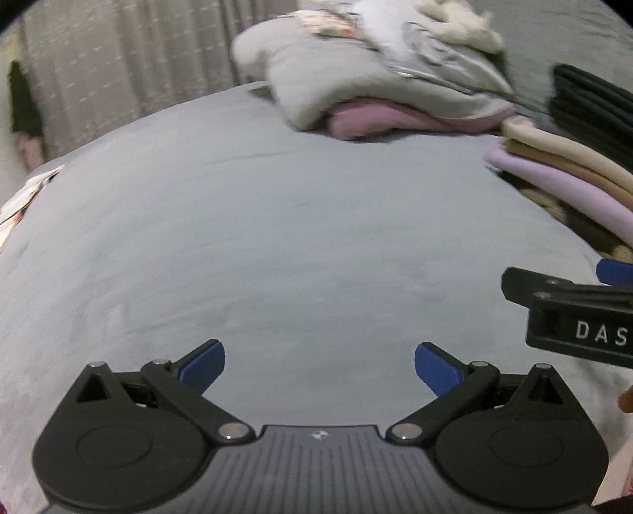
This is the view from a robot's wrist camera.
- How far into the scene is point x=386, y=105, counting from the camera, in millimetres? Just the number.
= 534
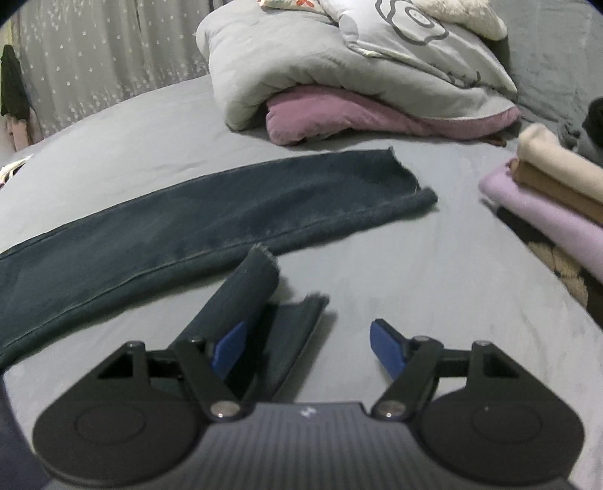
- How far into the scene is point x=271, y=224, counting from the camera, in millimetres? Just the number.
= 260
